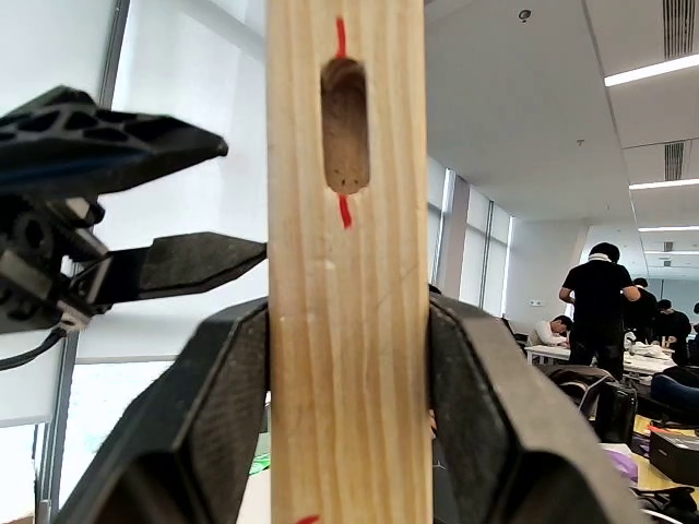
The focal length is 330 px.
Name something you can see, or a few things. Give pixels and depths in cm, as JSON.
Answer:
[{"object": "slotted leg", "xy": [347, 252], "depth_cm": 8.2}, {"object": "wooden leg", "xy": [347, 285], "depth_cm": 8.1}]

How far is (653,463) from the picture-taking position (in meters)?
0.873

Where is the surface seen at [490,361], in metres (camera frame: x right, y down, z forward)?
(0.026, 0.015, 0.060)

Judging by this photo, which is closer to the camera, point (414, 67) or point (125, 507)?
point (125, 507)

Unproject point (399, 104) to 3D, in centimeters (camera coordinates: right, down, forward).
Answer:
(1.2, -4.4, 8.3)

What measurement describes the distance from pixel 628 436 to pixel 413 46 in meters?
1.177

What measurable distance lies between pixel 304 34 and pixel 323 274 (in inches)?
2.35

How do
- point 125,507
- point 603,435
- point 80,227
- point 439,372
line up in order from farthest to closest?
point 603,435 → point 80,227 → point 439,372 → point 125,507

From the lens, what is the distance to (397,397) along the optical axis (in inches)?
3.21

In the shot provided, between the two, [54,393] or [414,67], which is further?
[54,393]

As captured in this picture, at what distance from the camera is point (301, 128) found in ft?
0.268

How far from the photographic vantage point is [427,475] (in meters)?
0.083

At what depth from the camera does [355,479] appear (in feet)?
0.267

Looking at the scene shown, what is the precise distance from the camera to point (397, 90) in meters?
0.083

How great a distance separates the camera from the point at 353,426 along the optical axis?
0.267 feet

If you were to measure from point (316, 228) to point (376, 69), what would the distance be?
4.2cm

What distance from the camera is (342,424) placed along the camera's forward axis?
0.267ft

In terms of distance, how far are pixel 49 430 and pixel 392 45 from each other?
151.6cm
